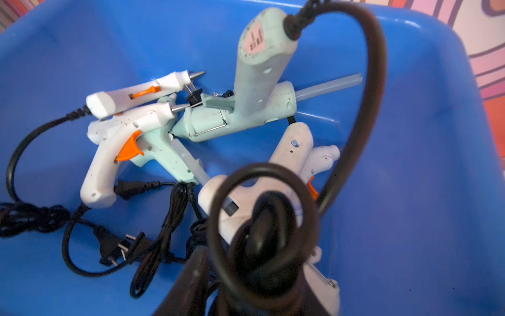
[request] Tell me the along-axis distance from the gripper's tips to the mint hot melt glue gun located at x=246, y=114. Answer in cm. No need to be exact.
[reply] 14 cm
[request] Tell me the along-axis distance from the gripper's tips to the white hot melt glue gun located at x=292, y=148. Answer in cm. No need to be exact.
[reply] 12 cm
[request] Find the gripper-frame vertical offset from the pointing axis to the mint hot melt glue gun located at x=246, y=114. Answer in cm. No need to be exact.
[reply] up: 4 cm
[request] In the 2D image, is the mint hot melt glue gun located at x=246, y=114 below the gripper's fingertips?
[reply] no
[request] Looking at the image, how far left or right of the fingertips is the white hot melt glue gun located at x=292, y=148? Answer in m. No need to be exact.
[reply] right: 0.05 m
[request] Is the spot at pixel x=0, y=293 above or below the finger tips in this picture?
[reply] below
